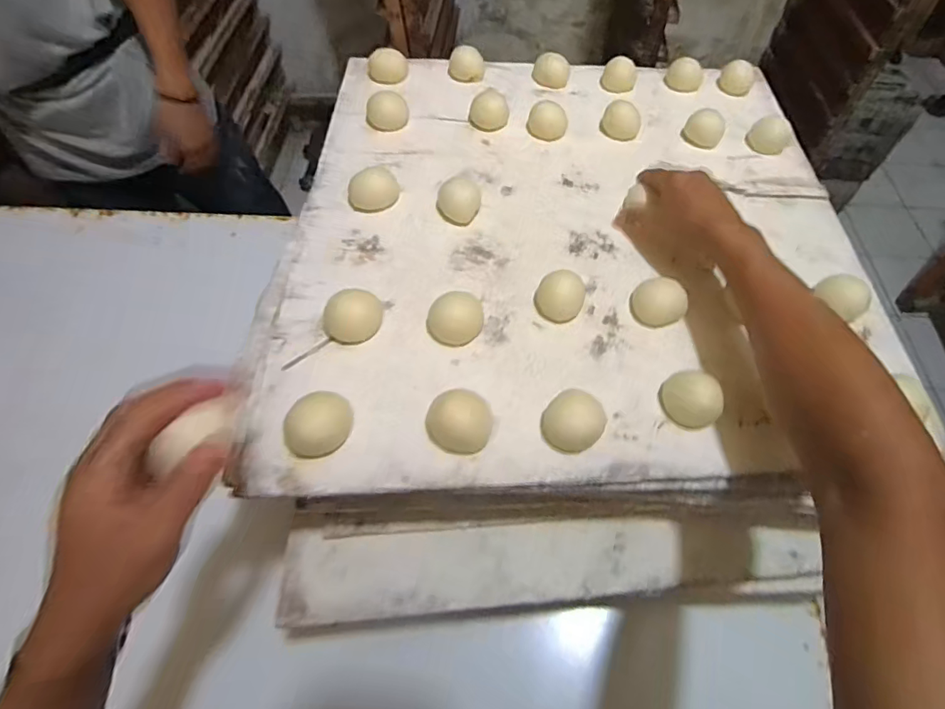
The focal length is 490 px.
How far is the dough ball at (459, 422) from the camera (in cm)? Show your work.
Endpoints: (424, 422), (493, 422)
Physical size ≈ 5.4 cm
Size in pixels = 493 − 424 = 69 px
Depth = focal length × physical size ÷ size in pixels = 490 × 5.4 ÷ 69 = 38.3 cm
